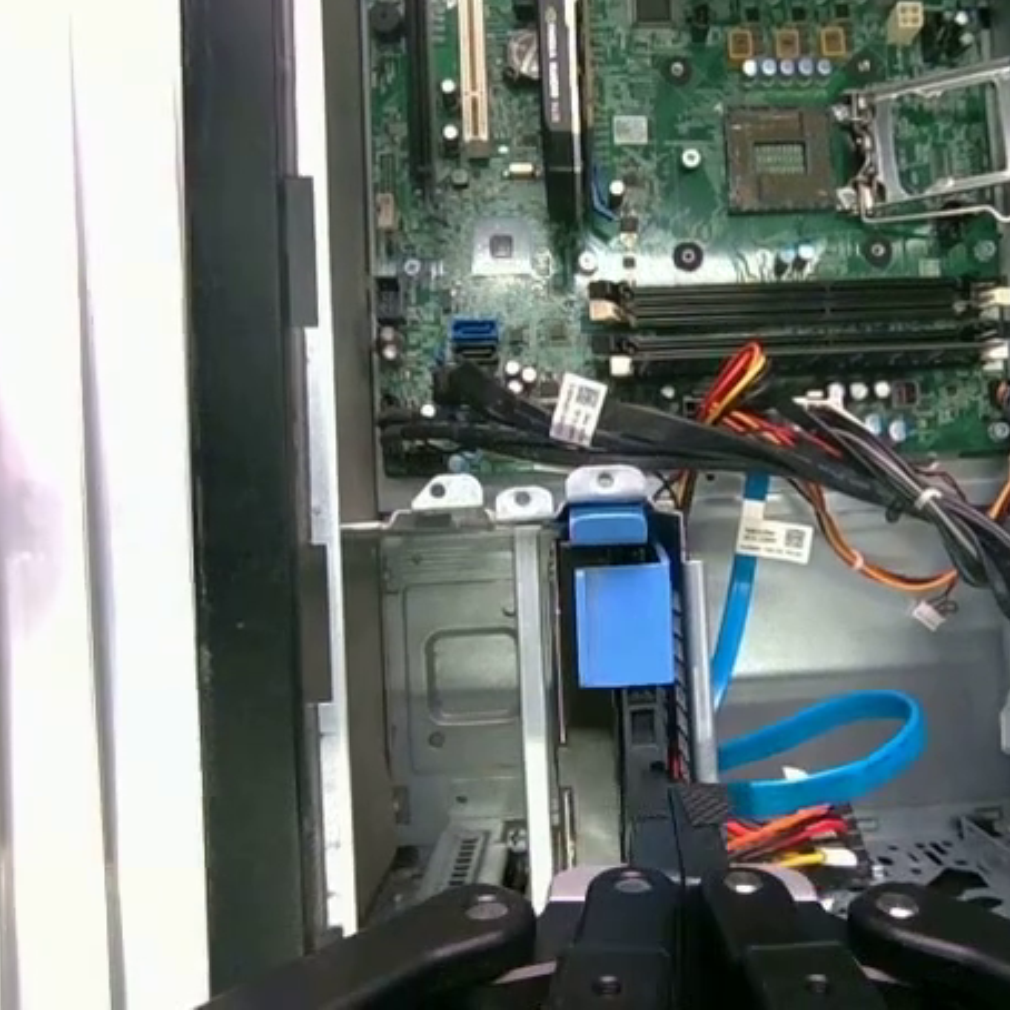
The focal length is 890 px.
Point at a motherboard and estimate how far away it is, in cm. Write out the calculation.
Pixel: (637, 154)
Edges: (374, 199), (988, 199)
Size in pixels = 988 − 374 = 614 px
Actual size ≈ 23.4 cm
Depth = focal length × actual size ÷ size in pixels = 890 × 23.4 ÷ 614 = 33.9 cm
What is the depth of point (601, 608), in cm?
19.2
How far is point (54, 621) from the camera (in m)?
0.34
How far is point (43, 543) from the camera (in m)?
0.34
